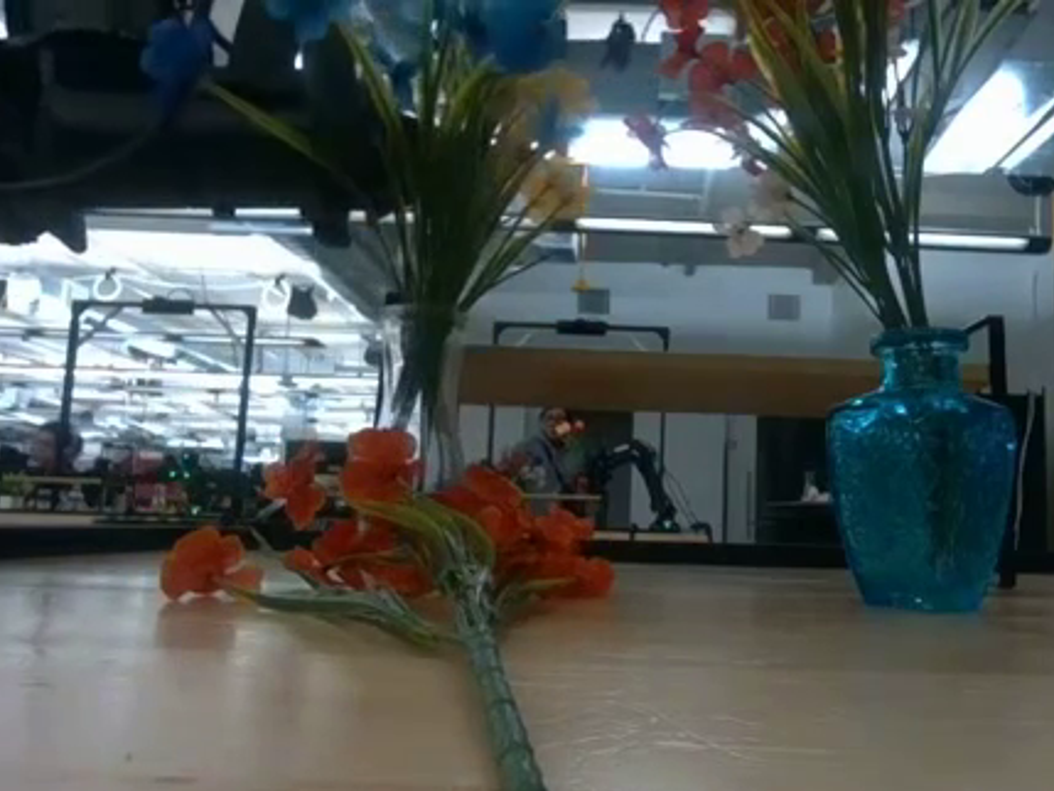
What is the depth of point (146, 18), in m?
0.38
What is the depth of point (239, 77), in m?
0.38
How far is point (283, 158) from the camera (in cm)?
39.2
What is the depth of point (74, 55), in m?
0.37
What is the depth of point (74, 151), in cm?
35.9
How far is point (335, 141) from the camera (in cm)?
33.9
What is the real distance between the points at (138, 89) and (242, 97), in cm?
4.3
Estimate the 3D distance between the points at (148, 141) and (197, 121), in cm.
2.3
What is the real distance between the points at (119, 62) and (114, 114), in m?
0.04
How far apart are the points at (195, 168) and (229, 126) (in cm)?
2.6
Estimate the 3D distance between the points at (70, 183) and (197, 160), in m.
0.06
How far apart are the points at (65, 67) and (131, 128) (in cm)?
5.4
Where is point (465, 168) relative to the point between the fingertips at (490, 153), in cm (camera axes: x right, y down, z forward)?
-1.1, 1.3, -1.5
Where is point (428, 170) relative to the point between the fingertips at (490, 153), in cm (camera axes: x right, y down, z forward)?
-2.7, 2.0, -2.9
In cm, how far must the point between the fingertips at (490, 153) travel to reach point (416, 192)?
4.8
